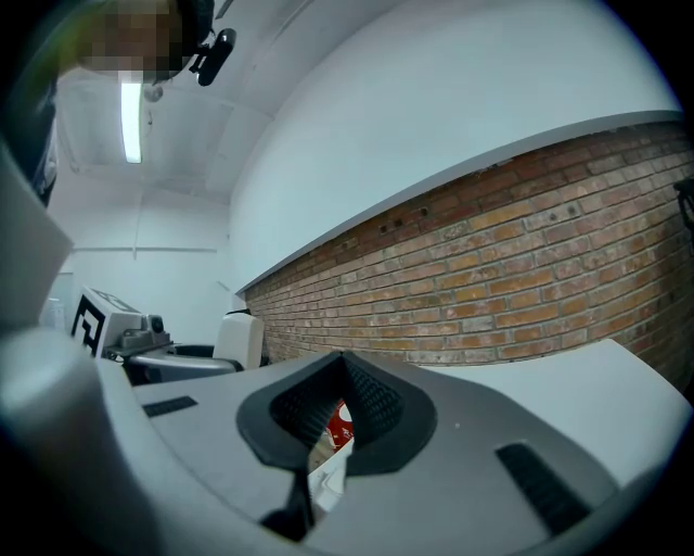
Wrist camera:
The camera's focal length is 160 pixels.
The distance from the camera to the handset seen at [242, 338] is 0.12 m.
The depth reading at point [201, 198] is 2.06 m.
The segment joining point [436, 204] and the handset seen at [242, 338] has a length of 0.70 m.
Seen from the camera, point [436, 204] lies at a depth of 0.56 m.
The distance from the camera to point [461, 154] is 0.37 m.
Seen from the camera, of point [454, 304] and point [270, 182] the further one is point [270, 182].
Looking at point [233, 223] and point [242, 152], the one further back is point [233, 223].
